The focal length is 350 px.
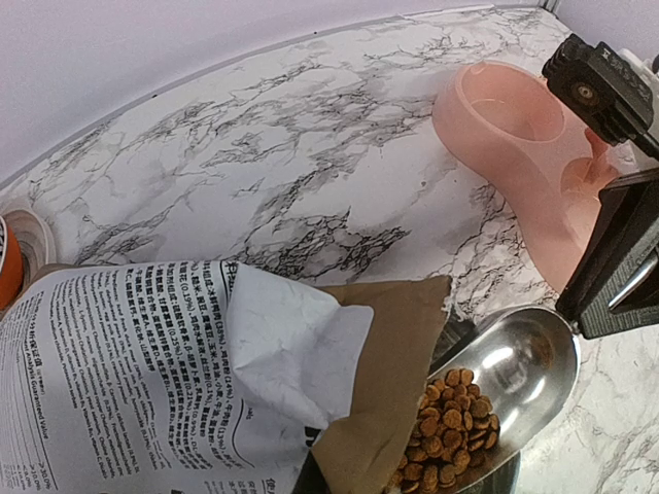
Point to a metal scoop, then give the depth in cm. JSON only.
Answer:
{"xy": [510, 376], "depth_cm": 13.8}

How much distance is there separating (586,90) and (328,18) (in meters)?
0.447

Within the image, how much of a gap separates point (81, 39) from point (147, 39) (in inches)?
3.51

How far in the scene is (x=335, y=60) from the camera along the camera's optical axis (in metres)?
0.404

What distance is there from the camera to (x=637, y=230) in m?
0.111

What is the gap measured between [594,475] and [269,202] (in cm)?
40.4

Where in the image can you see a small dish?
(30, 240)

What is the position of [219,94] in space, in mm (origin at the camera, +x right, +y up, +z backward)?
(-144, 198, -383)

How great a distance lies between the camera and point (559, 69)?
120mm

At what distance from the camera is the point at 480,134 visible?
303 mm

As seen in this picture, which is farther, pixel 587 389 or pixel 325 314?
pixel 587 389

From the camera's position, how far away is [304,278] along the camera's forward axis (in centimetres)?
29.0

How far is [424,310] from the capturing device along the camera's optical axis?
11.4cm

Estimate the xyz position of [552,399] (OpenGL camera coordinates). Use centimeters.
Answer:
(9.7, -6.5, -12.6)

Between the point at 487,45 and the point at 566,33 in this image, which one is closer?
the point at 487,45

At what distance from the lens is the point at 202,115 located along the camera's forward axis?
0.369 m

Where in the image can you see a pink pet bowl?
(515, 128)

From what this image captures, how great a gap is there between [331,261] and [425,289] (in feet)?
0.574

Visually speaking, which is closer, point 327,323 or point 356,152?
point 327,323

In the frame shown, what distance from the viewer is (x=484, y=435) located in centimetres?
13.1
